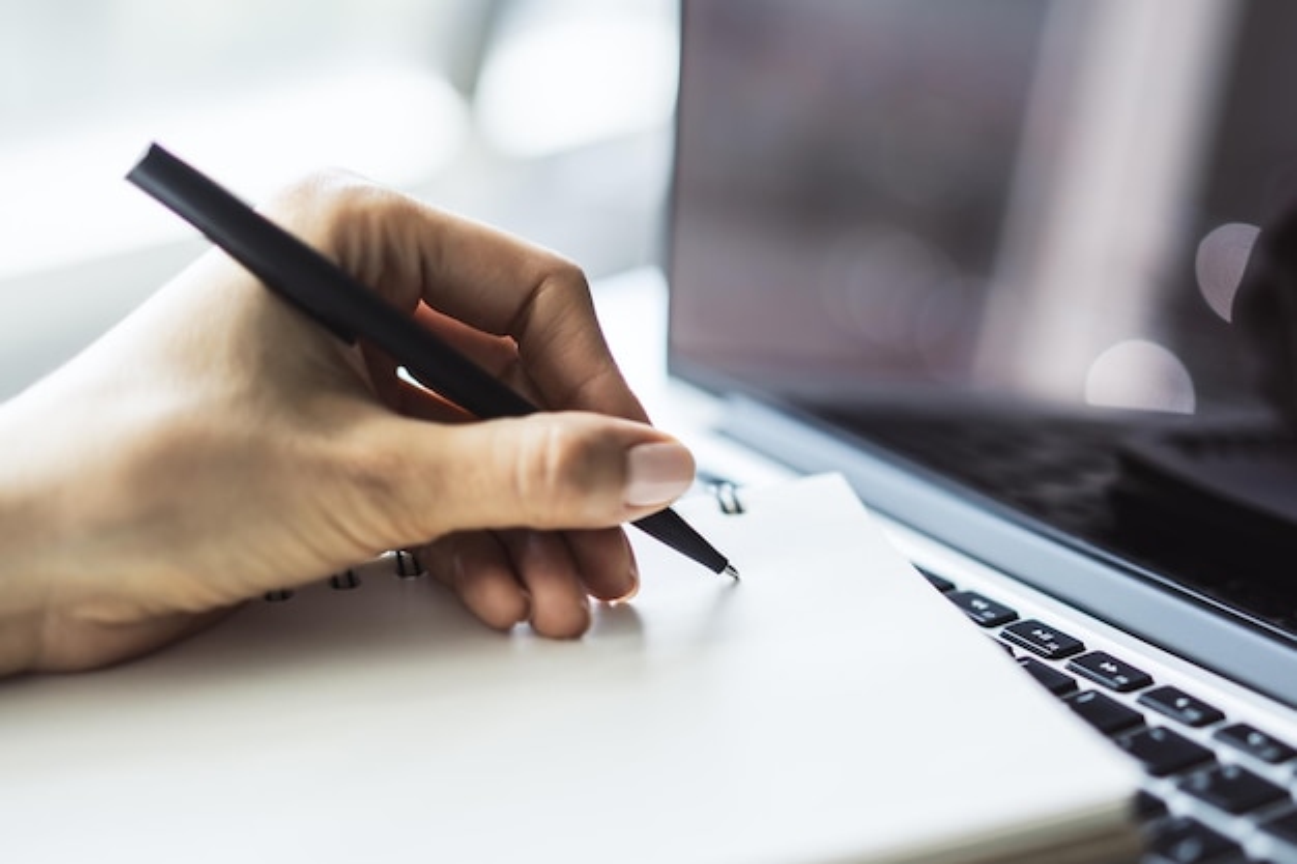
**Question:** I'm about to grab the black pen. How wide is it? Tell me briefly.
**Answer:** Approximately 0.010 metres.

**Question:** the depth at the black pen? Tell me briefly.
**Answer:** Looks like 0.353 metres.

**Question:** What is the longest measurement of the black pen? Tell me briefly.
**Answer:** Somewhere around 0.122 metres.

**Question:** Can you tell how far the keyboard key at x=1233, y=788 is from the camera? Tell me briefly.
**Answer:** Estimated at 0.327 metres.

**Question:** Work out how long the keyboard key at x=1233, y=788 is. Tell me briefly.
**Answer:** Roughly 0.017 metres at its longest.

